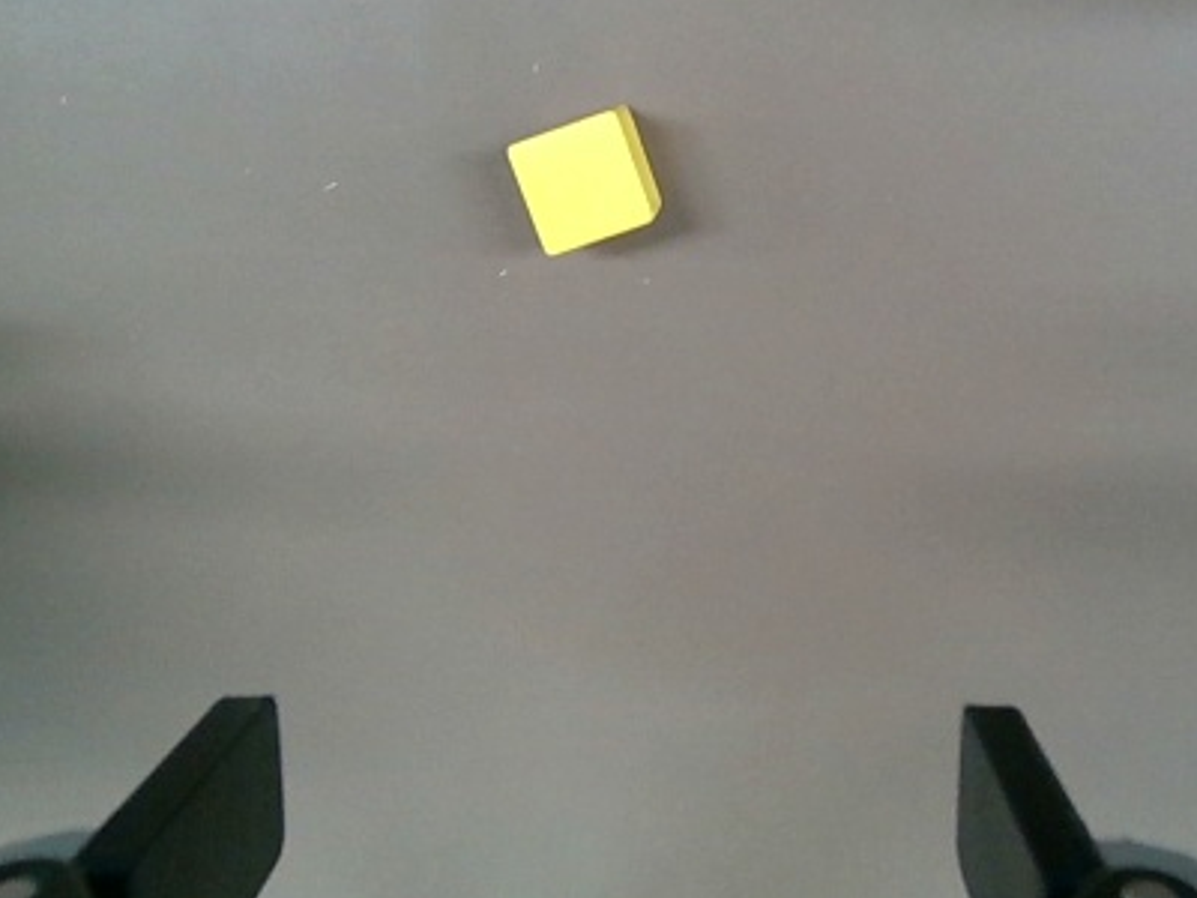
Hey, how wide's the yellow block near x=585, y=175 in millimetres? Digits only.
53
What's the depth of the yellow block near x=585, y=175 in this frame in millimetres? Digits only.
478
